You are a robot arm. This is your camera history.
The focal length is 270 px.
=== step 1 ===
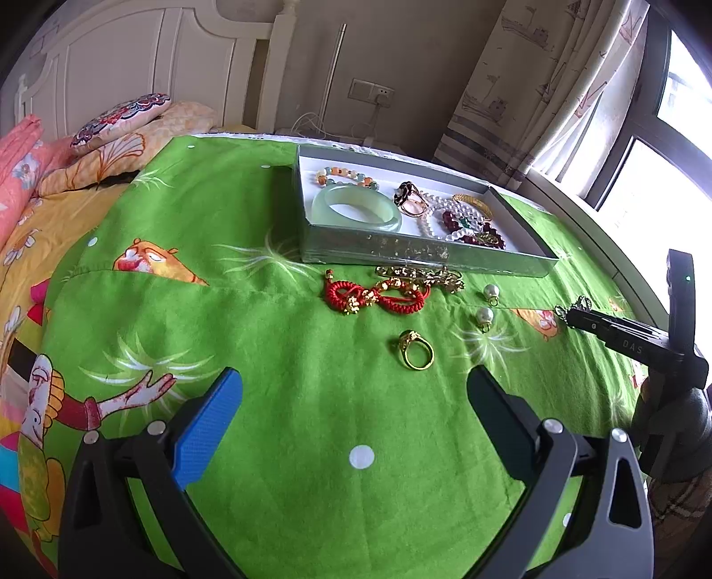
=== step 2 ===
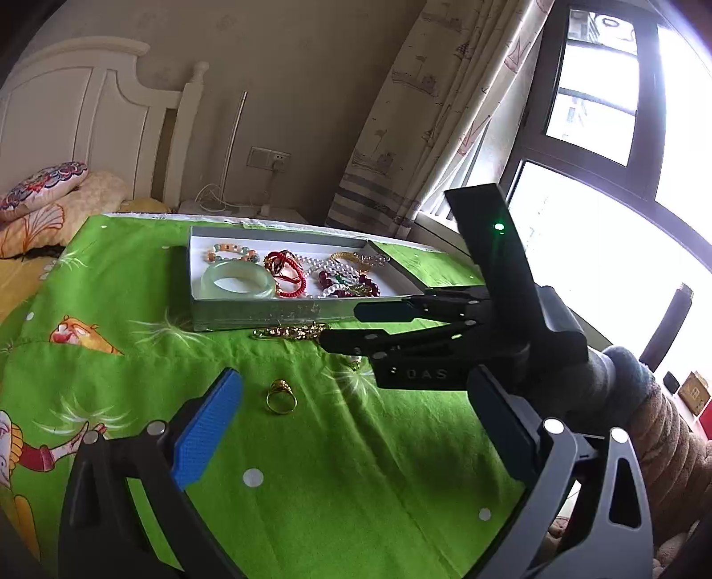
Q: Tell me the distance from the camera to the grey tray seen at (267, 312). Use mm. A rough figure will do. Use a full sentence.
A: The camera sees the grey tray seen at (267, 312) at a depth of 230 millimeters.
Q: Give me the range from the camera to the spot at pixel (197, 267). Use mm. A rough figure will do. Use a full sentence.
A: The distance between the lens and the spot at pixel (197, 267) is 277 millimeters.
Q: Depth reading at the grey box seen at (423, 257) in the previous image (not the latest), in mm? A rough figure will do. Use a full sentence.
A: The grey box seen at (423, 257) in the previous image (not the latest) is at a depth of 208 millimeters.
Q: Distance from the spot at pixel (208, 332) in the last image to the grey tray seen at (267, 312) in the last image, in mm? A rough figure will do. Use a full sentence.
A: The 3D distance between the grey tray seen at (267, 312) in the last image and the spot at pixel (208, 332) in the last image comes to 56 millimeters.
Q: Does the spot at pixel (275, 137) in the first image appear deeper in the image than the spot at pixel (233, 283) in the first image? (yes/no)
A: Yes
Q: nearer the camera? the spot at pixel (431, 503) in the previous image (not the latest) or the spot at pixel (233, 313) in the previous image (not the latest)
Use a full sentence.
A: The spot at pixel (431, 503) in the previous image (not the latest) and the spot at pixel (233, 313) in the previous image (not the latest) differ in depth, and the closer of them is the spot at pixel (431, 503) in the previous image (not the latest).
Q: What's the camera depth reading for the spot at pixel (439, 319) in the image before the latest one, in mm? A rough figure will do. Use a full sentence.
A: From where the picture was taken, the spot at pixel (439, 319) in the image before the latest one is about 186 millimeters away.
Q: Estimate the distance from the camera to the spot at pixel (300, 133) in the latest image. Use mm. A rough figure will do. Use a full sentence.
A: The distance from the camera to the spot at pixel (300, 133) in the latest image is 1000 millimeters.
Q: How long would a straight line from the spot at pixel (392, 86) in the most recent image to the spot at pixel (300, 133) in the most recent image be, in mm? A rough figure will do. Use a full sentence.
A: Going straight from the spot at pixel (392, 86) in the most recent image to the spot at pixel (300, 133) in the most recent image covers 429 millimeters.
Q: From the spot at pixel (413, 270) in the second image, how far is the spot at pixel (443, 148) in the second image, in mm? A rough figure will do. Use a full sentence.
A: Between the spot at pixel (413, 270) in the second image and the spot at pixel (443, 148) in the second image, the distance is 442 millimeters.
